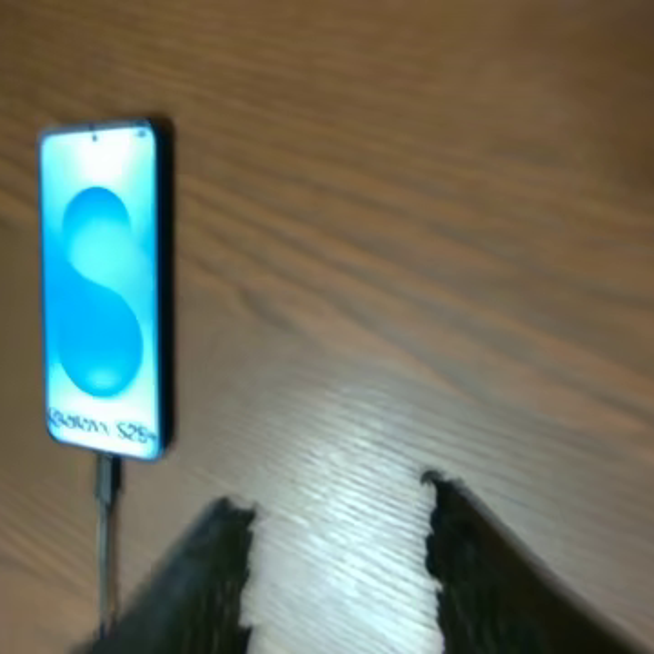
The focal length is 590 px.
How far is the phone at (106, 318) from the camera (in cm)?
28.3
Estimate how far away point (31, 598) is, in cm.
33.7
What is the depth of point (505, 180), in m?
0.22
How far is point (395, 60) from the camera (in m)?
0.23
